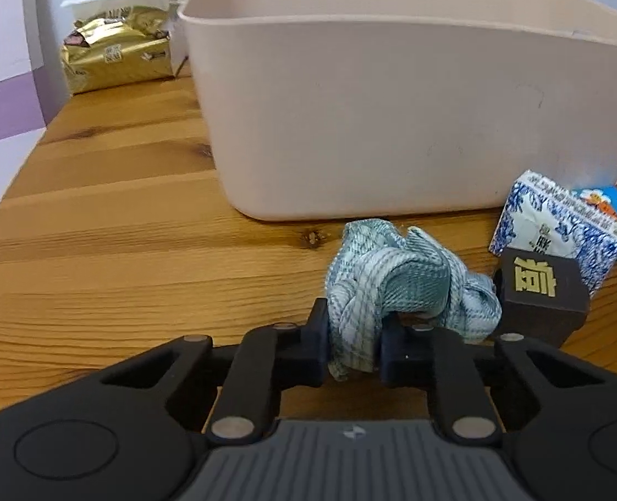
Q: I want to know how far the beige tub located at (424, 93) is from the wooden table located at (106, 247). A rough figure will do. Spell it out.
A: One hundred ninety-nine millimetres.
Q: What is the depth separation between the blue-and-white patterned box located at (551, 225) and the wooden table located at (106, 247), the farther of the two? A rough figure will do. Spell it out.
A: Sixty millimetres.
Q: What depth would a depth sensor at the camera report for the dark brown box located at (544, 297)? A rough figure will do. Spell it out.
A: One hundred fifty-three millimetres.
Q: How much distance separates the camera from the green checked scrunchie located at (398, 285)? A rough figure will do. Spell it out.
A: One hundred twenty-four millimetres.
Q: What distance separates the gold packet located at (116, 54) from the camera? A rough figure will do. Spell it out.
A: Three hundred seventy millimetres.
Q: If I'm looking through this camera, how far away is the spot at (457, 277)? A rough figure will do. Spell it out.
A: One hundred thirty-five millimetres.
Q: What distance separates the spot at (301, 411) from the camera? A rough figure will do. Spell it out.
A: One hundred sixty-two millimetres.
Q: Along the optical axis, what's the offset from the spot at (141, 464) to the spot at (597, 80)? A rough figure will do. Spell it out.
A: One hundred two millimetres.
